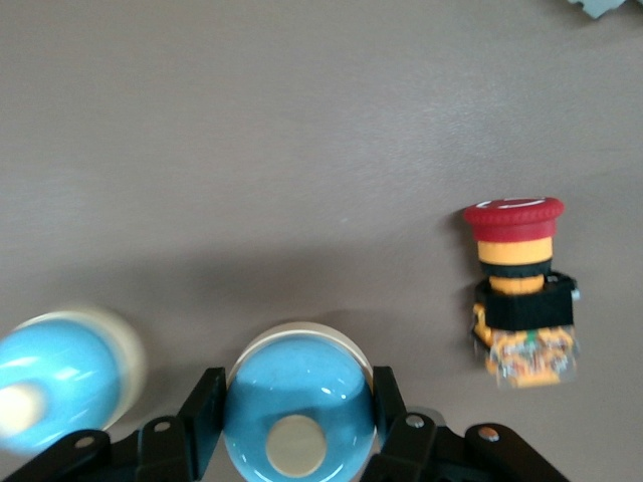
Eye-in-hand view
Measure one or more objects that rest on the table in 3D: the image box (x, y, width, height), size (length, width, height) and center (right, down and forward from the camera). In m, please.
1. red emergency stop button: [464, 197, 101, 46]; [0.034, 0.017, 0.036]; [0.077, -0.009, 0.164] m

